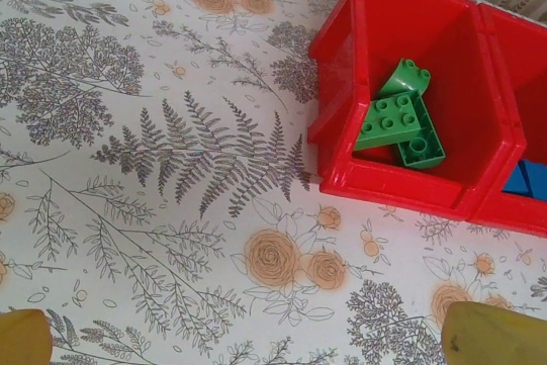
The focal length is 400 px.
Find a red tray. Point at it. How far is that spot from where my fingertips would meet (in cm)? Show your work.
Where the fingertips would meet: at (245, 325), depth ~ 9.4 cm
Red tray: at (341, 71), depth ~ 30.6 cm
Forward = object depth - fingertip depth = 30.6 - 9.4 = 21.2 cm
Right of the fingertips ~ 7.8 cm
Down from the fingertips ~ -12.0 cm
Distance = sqrt(forward**2 + right**2 + down**2) = sqrt(21.2**2 + 7.8**2 + (-12.0)**2) = 25.6 cm
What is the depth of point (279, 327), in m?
0.251
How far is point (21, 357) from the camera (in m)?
0.084
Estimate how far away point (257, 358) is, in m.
0.240
